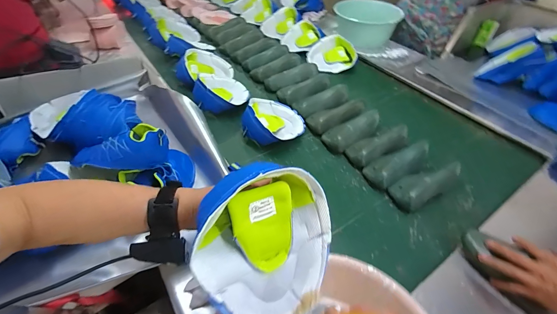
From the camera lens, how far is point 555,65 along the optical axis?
0.94m

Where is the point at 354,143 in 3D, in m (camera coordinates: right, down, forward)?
(0.230, -0.041, 0.831)

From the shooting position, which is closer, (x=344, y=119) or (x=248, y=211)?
(x=248, y=211)

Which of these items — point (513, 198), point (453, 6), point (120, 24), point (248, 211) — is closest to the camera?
point (248, 211)

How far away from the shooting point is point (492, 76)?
41.55 inches

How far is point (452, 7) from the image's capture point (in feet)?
3.87

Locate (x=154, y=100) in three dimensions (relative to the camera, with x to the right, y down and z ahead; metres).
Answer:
(-0.422, -0.194, 0.964)

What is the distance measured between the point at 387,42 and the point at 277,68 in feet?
2.23

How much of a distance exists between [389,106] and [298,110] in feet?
1.17

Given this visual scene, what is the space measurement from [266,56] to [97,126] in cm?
70.9

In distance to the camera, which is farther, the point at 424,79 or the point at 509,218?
the point at 424,79

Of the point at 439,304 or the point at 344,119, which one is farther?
the point at 344,119

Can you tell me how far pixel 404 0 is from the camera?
1.34 m

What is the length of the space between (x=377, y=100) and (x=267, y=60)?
475mm

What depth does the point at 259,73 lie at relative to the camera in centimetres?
109.9

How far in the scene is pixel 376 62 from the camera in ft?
4.10

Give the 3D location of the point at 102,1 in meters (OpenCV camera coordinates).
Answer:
(-1.076, -0.944, 1.741)

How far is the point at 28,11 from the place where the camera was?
83.5cm

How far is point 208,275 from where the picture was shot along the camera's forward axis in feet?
0.93

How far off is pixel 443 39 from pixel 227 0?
51.79 inches

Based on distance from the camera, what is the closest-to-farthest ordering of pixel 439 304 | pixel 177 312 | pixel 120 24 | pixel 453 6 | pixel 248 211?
pixel 248 211 < pixel 177 312 < pixel 439 304 < pixel 453 6 < pixel 120 24

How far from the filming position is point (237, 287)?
305 mm

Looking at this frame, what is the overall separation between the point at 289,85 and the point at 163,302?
2.580 feet
